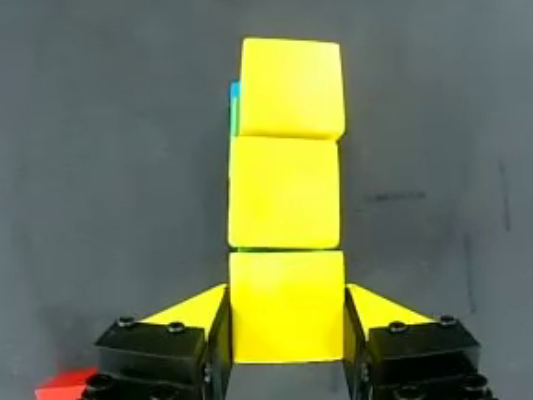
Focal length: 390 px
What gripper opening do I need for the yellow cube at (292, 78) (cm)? approximately 2.9 cm
